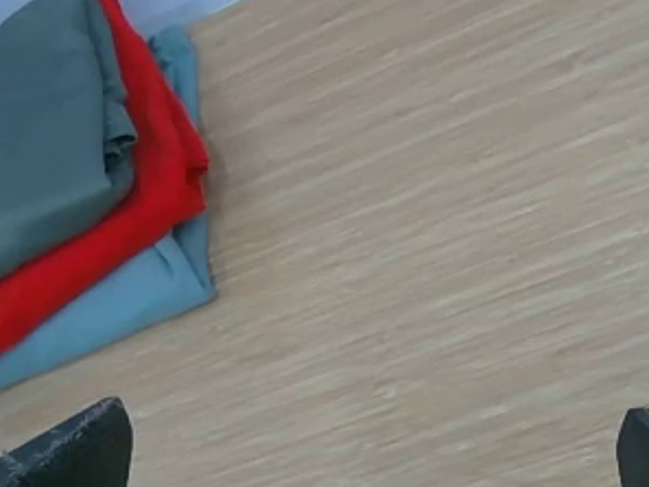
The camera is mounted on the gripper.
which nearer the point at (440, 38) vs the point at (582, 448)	point at (582, 448)
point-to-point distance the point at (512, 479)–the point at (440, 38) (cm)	27.8
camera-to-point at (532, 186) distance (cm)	47.0
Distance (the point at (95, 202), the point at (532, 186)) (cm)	23.6
